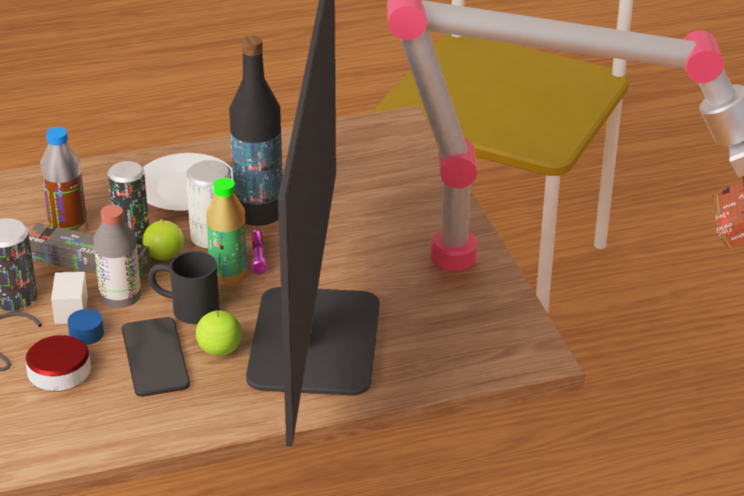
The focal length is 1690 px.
### Do you think the bottle seen at (63, 183) or the monitor seen at (301, 260) is closer to the camera?
1: the bottle
2: the monitor
2

### Do you think point (133, 289) or point (502, 230) is closer to the camera?
1: point (133, 289)
2: point (502, 230)
1

### how far apart the monitor seen at (301, 260) and point (87, 292)
1: 0.50 meters
2: 1.07 meters
3: 0.73 meters
4: 1.57 meters
1

### Range to point (349, 328)?
1: 2.36 meters
2: 1.51 meters
3: 3.69 meters
1

### Tell me the distance from the viewpoint to point (133, 197).
1: 2.46 meters
2: 5.03 meters
1

### Distance, point (133, 197) to the bottle seen at (63, 183)?
1: 0.04 meters
2: 0.11 meters
3: 0.07 meters
2

### Check whether the distance from the camera to point (305, 434) is below 5.3 meters.
1: No
2: Yes
2

